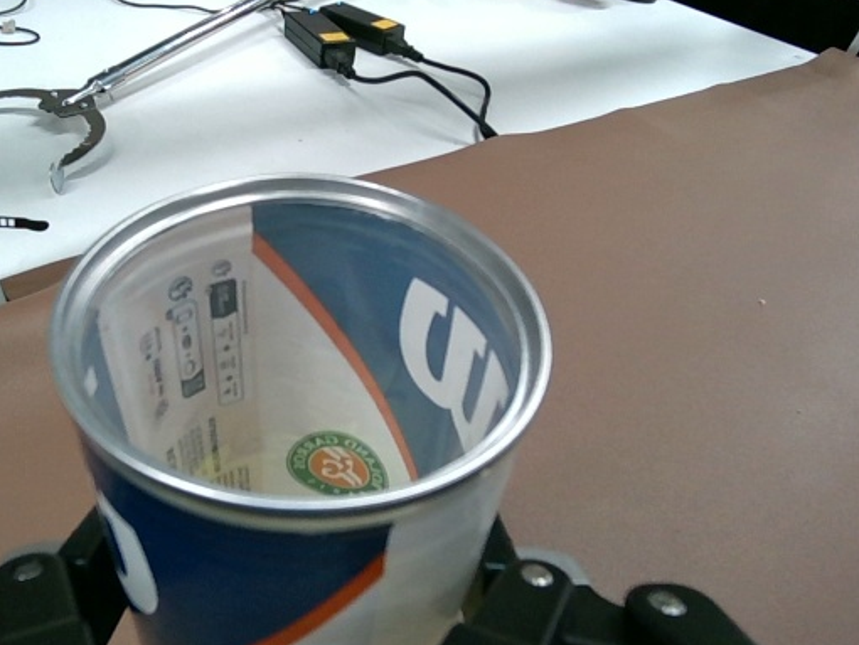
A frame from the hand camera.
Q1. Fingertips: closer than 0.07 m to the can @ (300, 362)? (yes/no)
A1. yes

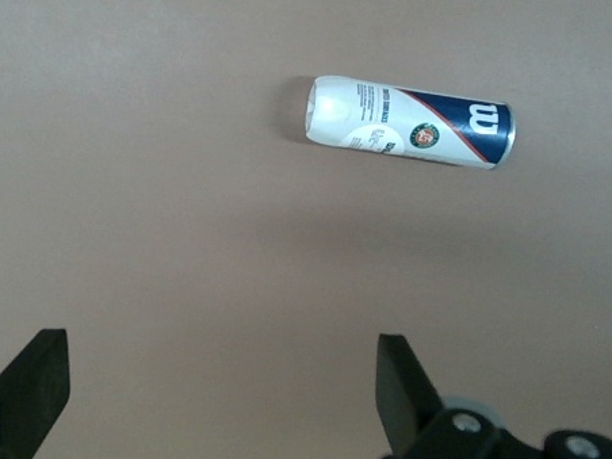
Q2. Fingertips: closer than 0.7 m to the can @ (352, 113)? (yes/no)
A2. yes

